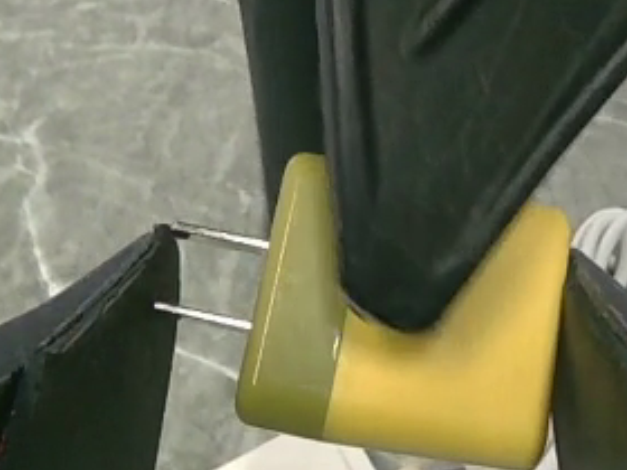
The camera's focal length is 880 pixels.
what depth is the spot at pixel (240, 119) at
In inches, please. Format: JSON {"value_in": 20.7}
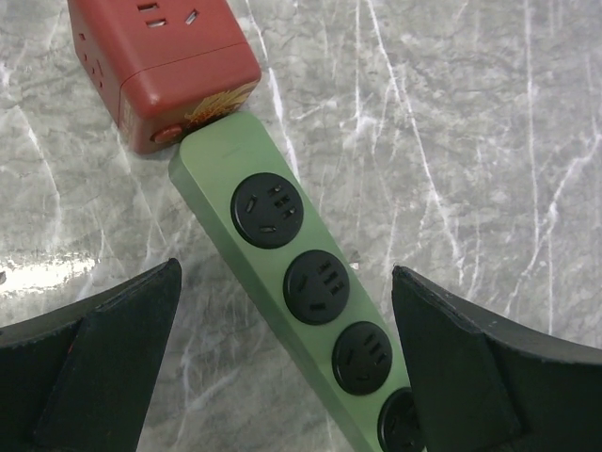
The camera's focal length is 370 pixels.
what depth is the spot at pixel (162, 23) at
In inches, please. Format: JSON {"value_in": 5.4}
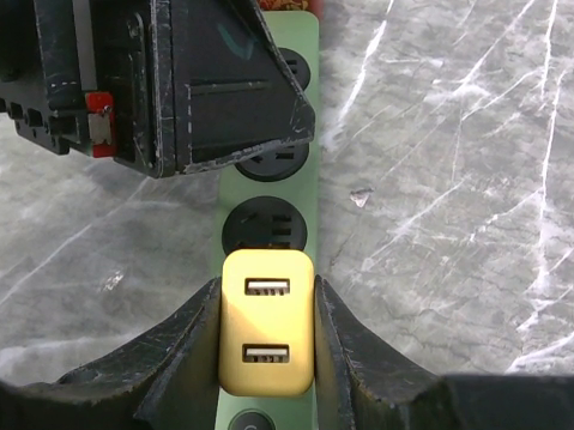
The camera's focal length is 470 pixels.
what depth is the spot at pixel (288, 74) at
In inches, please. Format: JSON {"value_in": 6.9}
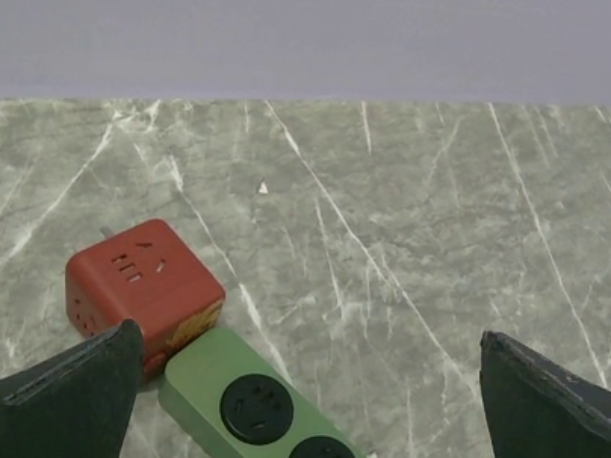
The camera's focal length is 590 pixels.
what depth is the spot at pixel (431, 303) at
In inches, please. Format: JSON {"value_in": 16.0}
